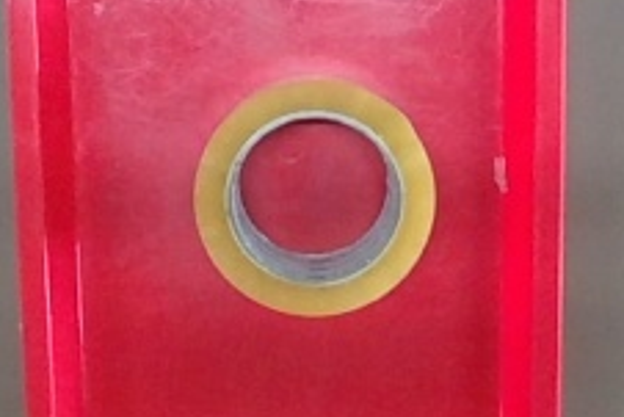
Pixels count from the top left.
Input: Is the tape near (296, 283) more than 7 centimetres wide, edge to edge?
Output: yes
